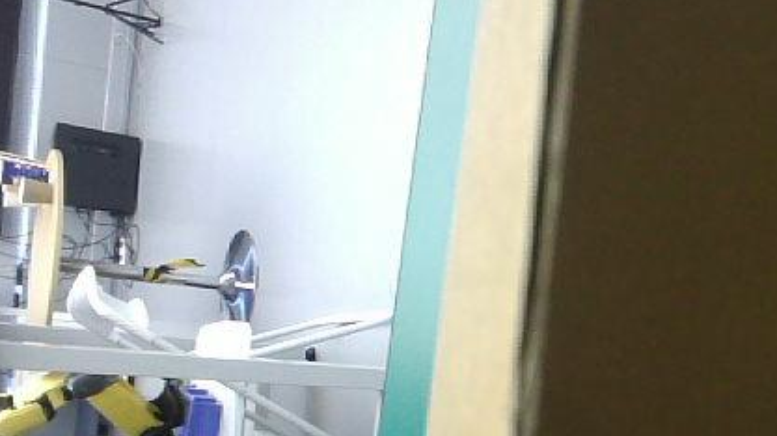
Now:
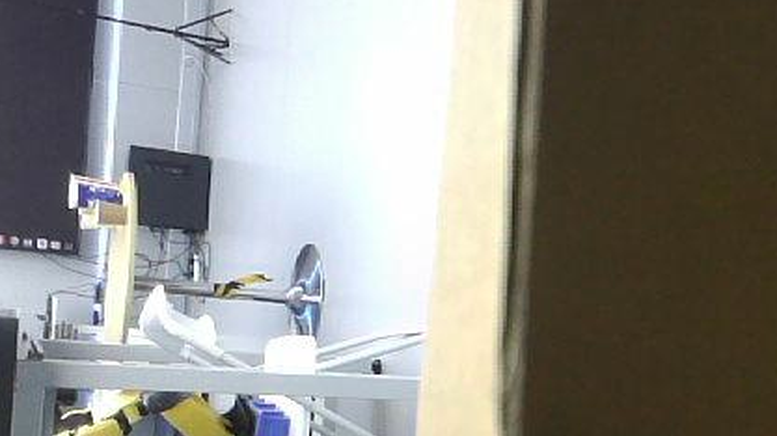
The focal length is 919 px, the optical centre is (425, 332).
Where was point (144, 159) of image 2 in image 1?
[70, 138]
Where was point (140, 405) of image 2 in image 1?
[65, 389]
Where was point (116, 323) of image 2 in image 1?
[41, 304]
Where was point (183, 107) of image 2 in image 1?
[112, 86]
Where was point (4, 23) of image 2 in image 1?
out of view
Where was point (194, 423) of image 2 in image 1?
[121, 409]
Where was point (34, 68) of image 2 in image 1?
out of view
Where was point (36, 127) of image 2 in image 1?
out of view
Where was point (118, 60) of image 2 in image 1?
[44, 34]
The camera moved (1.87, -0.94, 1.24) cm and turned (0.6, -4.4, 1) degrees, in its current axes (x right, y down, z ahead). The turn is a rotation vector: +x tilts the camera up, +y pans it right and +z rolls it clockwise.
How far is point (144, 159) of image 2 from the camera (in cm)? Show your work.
In image 1: (70, 138)
Lens distortion: small
With the camera's turn undone = (70, 138) rotated by (-0.6, 4.4, -1) degrees = (146, 158)
Parallax in x = 146 - 144 = 2 px, too small to triangulate
Depth by eye ≈ 537.4 cm
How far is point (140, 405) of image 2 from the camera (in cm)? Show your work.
In image 1: (65, 389)
Lens distortion: small
With the camera's turn undone = (65, 389) rotated by (-0.6, 4.4, -1) degrees = (145, 403)
Parallax in x = 145 - 140 = 5 px, too small to triangulate
Depth by eye ≈ 412.0 cm
